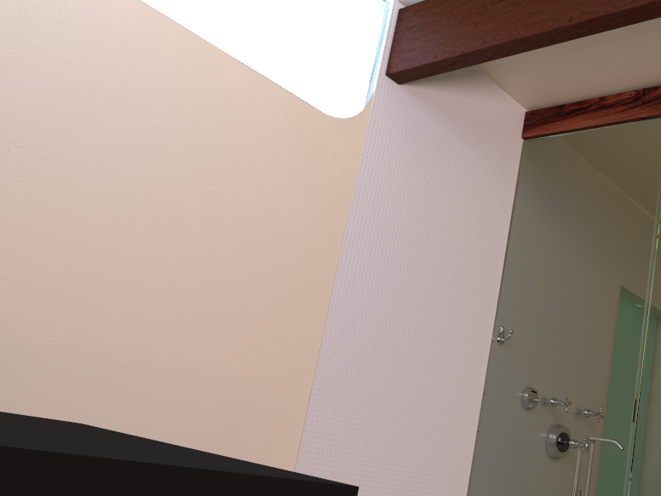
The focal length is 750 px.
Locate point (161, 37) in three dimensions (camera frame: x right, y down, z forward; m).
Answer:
(-0.49, -0.61, 2.22)

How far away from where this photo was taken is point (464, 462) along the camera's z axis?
3222 mm

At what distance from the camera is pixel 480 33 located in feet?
8.86

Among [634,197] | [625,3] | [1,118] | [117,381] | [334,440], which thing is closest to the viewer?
[1,118]

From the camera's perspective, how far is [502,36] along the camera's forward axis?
8.62ft

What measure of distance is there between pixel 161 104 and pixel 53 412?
0.92 metres

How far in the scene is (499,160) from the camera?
3529 millimetres

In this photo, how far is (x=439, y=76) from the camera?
322cm

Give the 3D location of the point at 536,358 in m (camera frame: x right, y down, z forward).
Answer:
(0.88, 0.47, 3.22)

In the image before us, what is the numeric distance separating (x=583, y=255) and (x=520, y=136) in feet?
2.38

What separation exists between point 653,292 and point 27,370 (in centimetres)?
233

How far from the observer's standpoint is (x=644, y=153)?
10.6 ft

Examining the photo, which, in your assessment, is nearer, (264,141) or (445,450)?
(264,141)

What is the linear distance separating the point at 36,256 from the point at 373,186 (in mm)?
1352

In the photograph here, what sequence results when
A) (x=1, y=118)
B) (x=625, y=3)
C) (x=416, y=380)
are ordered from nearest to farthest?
1. (x=1, y=118)
2. (x=625, y=3)
3. (x=416, y=380)

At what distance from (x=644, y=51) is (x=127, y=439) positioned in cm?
269

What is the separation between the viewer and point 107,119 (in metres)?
2.07

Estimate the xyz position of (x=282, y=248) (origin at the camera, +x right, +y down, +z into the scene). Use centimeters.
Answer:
(-16, 0, 250)

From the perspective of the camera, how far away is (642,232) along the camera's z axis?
123 inches

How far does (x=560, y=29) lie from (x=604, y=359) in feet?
4.31

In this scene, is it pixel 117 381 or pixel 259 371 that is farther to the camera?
pixel 259 371

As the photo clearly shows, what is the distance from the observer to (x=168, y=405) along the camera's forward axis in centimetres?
214
